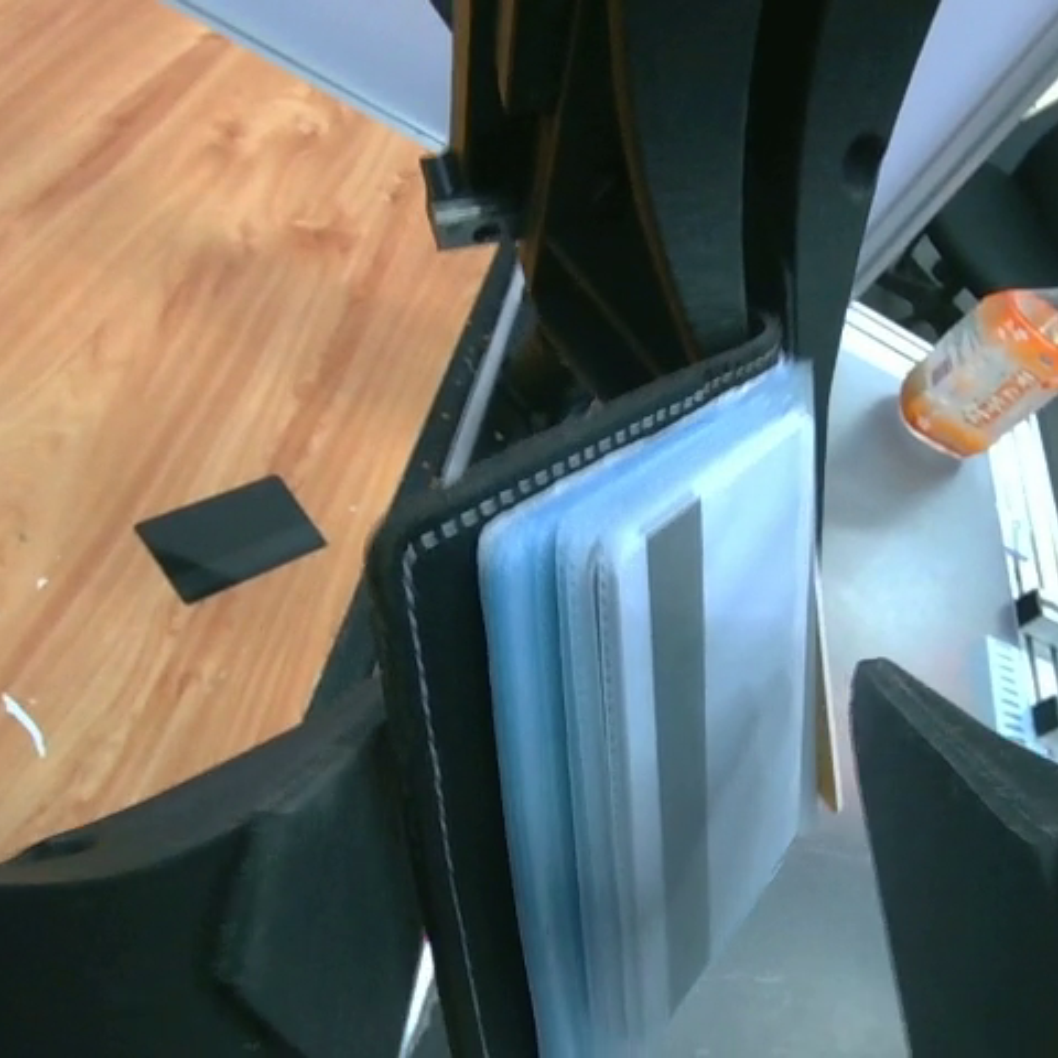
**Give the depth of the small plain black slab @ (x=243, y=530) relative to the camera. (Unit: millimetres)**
517

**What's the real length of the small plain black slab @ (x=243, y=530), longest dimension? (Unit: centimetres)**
8

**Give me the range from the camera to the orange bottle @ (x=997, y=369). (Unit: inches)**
33

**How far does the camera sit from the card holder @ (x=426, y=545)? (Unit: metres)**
0.09

